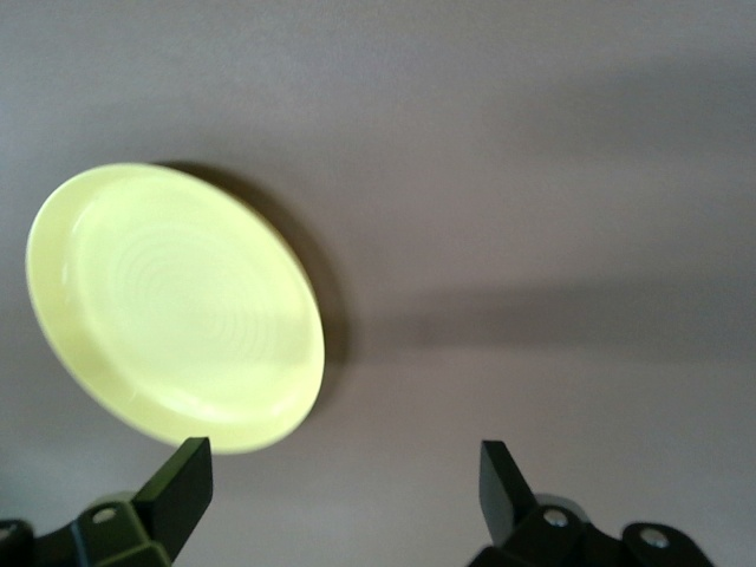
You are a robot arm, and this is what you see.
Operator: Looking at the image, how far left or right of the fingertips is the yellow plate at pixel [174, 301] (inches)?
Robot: Something like 4.4 in to the left.
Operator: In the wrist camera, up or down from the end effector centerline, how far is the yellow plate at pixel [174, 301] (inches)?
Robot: A correction of 1.5 in up.
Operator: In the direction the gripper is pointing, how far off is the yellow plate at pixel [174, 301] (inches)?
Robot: Estimated 4.5 in.
